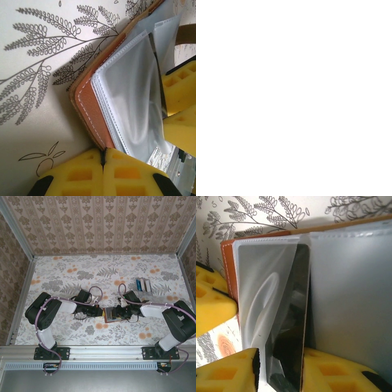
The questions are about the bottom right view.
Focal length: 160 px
In the left-right direction, how far is the dark card at (x=291, y=318) from the fingers? Answer in inches. Just the number. Count left as positive.
-0.3
Guess how far the dark card at (x=291, y=318) is from the lens. Answer in inches. Just the number.
3.3
